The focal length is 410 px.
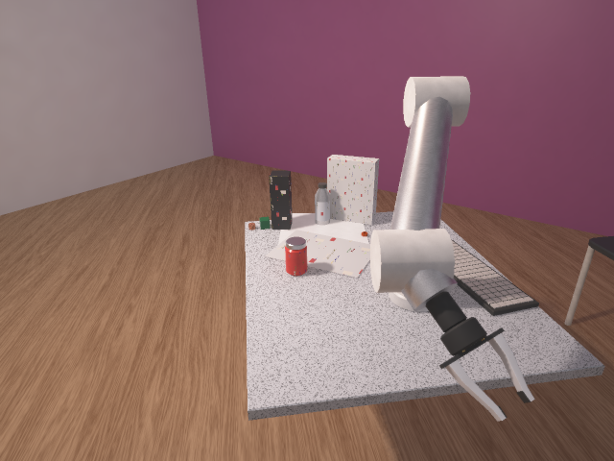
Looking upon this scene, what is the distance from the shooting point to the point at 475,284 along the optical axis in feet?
3.46

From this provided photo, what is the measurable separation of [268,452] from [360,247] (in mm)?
783

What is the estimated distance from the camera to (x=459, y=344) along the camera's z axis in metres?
0.56

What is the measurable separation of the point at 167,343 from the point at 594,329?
204.8 centimetres

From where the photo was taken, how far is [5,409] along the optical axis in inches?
62.46

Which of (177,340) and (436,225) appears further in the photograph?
(177,340)

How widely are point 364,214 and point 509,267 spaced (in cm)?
153.5

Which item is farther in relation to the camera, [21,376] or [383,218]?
[21,376]

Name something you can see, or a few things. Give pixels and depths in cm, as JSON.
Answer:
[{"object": "bottle", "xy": [322, 205], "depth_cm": 141.0}, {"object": "keyboard", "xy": [488, 285], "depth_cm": 105.0}, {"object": "box", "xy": [352, 188], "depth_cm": 141.1}]

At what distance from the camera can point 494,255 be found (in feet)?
8.70

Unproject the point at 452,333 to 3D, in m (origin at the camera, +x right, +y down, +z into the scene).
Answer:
(0.204, 0.145, 0.571)

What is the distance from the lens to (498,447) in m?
1.41

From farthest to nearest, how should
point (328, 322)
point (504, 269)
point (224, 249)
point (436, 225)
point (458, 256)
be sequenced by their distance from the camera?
point (224, 249) > point (504, 269) > point (458, 256) > point (328, 322) > point (436, 225)

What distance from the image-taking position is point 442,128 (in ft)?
2.50

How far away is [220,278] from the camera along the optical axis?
2.45 meters

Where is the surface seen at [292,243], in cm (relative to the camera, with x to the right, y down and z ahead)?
(-4.0, 3.5, 110.6)

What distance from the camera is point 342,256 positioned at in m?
1.23

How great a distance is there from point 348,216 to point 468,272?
19.00 inches
